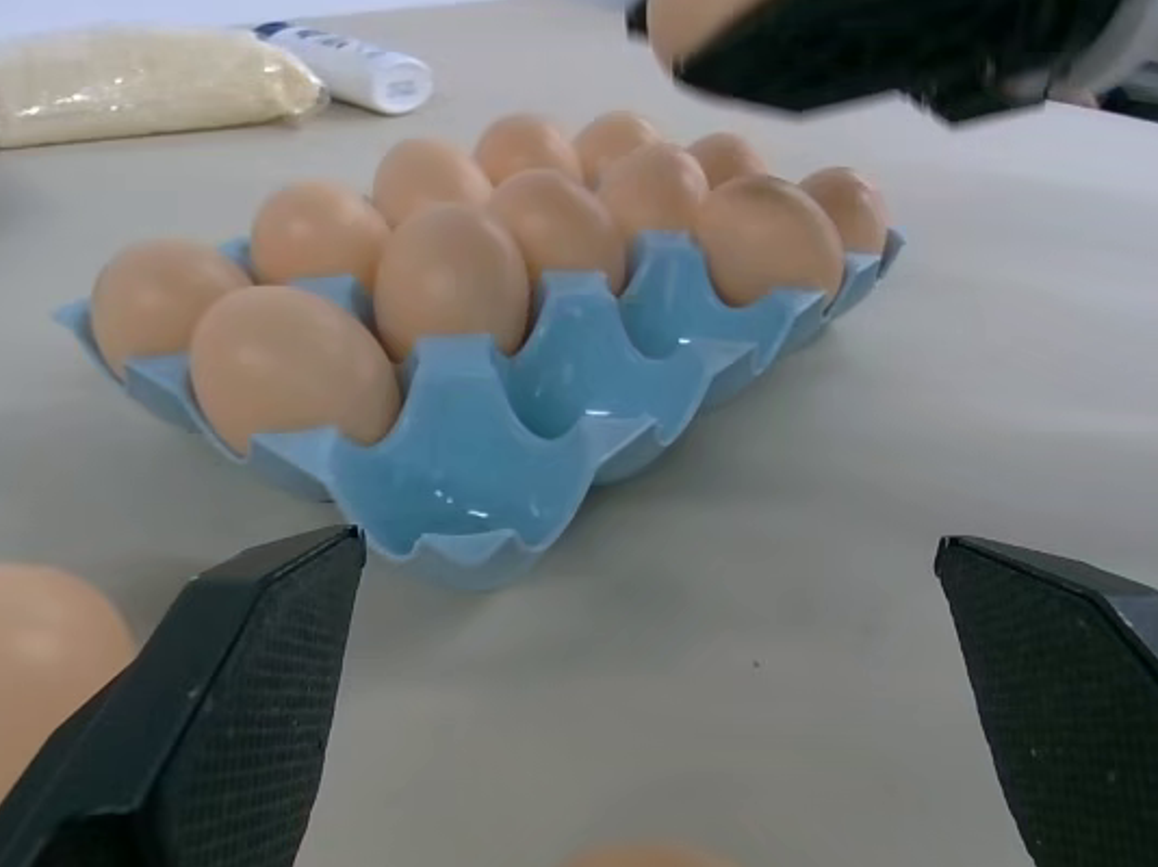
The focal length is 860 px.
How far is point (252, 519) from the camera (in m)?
0.198
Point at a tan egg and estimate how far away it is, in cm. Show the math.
Position in the image: (282, 363)
Edge pixels: (191, 375), (385, 358)
Size in pixels = √((385 − 191)² + (375 − 358)²) = 195 px
Physical size ≈ 3.9 cm
Depth = focal length × physical size / size in pixels = 860 × 3.9 / 195 = 17.2 cm
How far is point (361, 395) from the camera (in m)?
0.181
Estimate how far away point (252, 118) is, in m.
0.438
